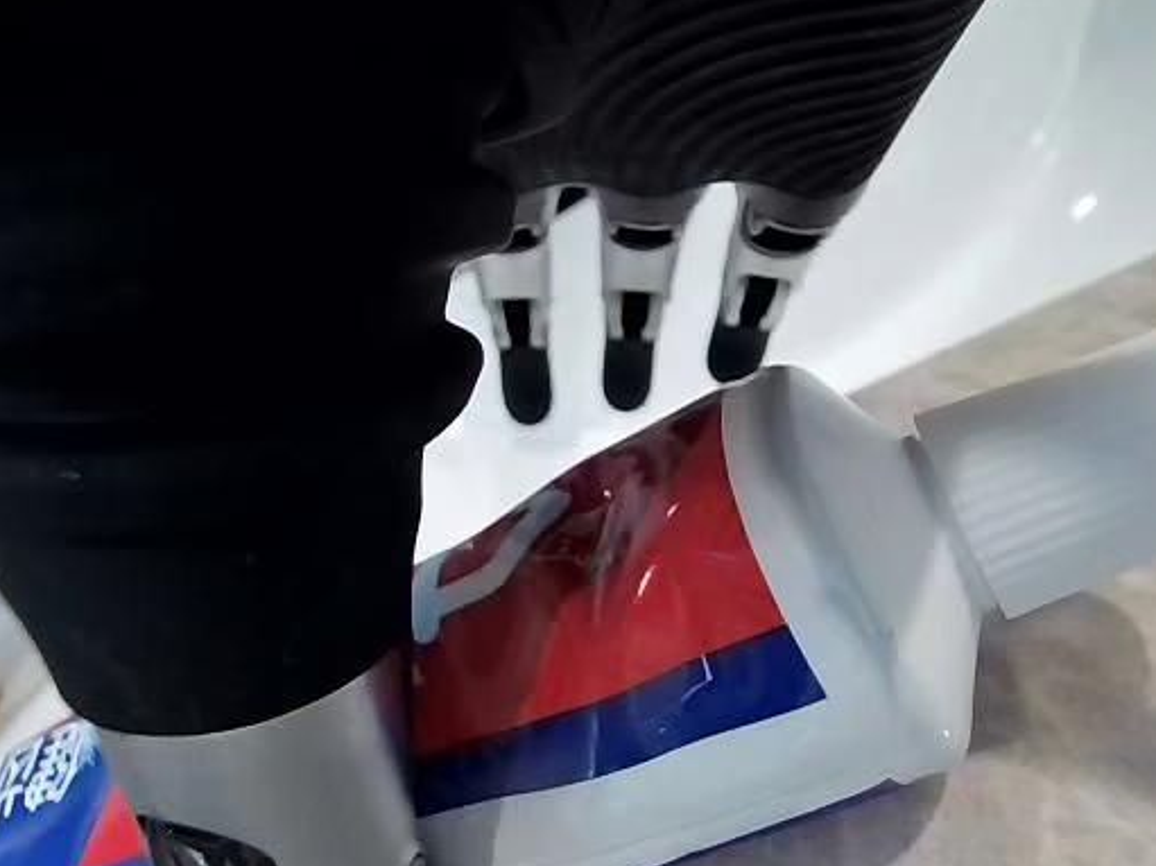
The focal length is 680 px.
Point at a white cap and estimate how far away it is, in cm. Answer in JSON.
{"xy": [1084, 473], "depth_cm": 8.5}
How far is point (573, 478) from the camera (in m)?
0.11
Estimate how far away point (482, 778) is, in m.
0.09
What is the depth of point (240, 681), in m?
0.07
